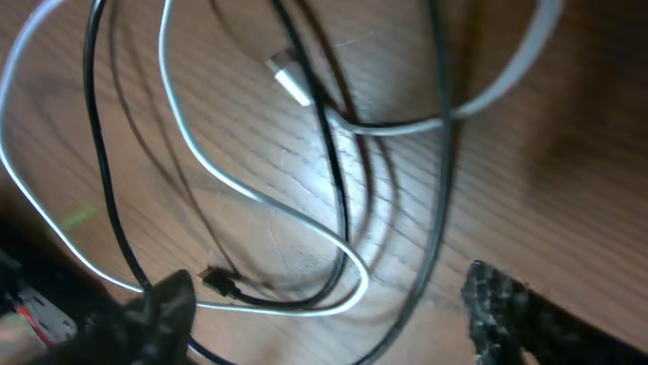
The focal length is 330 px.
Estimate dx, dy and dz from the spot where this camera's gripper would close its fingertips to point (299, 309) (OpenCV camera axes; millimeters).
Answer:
(-12, 39, 94)

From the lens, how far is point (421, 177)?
0.13 m

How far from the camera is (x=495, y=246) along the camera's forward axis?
12.8 cm

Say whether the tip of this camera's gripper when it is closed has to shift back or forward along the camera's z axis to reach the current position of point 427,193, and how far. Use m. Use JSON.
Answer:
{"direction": "forward", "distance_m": 0.036}

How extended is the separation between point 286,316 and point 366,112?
135 mm

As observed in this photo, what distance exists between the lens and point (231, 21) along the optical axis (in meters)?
0.14

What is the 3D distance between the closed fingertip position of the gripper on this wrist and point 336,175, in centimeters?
5.8

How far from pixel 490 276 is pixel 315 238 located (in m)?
0.09

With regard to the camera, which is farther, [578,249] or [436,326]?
[436,326]

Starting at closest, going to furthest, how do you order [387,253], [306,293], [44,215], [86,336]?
[86,336], [387,253], [306,293], [44,215]

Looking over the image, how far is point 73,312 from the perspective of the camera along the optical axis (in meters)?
0.28

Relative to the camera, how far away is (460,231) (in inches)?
5.18

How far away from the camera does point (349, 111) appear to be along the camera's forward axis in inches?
5.15

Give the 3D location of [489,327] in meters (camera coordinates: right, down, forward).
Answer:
(0.044, 0.039, 0.086)

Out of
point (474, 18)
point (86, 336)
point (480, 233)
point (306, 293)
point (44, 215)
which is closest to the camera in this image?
point (86, 336)

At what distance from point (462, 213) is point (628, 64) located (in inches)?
2.60

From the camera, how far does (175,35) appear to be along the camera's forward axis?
15.1 centimetres

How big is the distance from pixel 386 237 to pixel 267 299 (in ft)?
0.30

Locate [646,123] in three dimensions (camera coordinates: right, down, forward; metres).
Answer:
(0.095, -0.017, 0.095)

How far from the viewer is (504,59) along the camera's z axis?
10.3 cm

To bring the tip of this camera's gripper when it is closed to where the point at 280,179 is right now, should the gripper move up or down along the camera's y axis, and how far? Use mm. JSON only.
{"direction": "up", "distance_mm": 35}

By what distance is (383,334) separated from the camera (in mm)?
171

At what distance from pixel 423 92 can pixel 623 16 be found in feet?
0.18

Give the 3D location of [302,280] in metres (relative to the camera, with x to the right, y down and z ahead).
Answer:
(-0.010, 0.055, 0.180)

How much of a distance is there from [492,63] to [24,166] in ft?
1.09

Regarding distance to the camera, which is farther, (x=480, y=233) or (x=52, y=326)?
(x=52, y=326)

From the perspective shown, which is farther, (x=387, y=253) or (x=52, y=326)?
(x=52, y=326)
